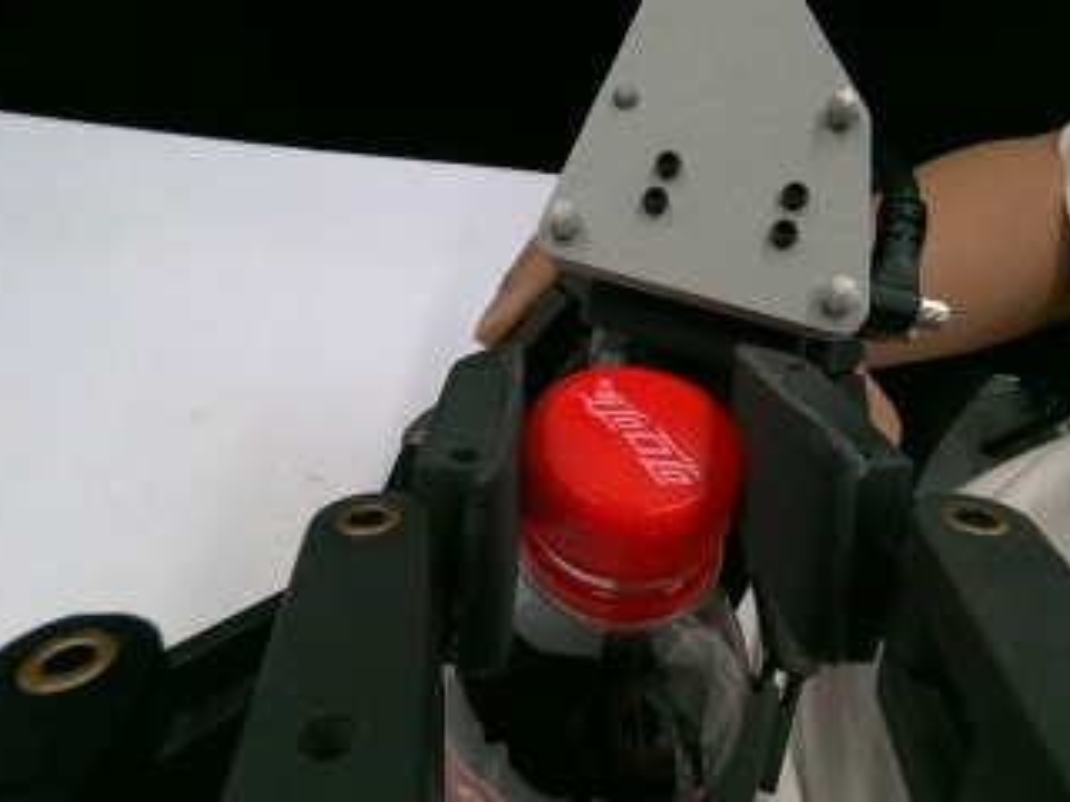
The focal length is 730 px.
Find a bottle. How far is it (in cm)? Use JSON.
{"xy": [600, 720], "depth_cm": 11.9}
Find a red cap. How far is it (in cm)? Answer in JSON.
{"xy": [630, 436], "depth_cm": 9.8}
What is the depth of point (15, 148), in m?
0.476
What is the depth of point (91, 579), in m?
0.279
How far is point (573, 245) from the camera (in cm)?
12.2
